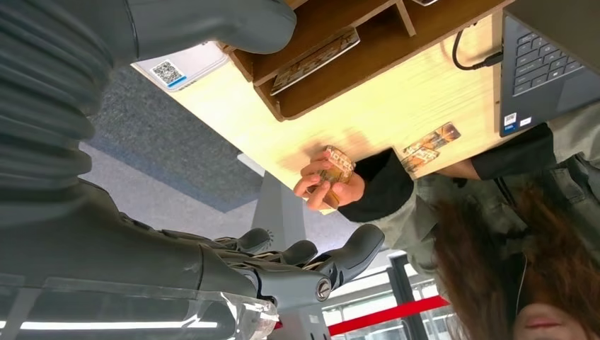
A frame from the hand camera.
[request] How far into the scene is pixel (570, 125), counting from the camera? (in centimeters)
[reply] 52.9 centimeters
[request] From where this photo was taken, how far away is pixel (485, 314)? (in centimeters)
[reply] 60.5 centimeters
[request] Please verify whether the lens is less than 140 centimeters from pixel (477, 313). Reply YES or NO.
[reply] YES
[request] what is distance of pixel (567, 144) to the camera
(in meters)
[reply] 0.542 meters
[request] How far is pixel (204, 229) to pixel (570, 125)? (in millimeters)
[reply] 2280 millimeters
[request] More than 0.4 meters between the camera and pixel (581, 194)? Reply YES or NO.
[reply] YES
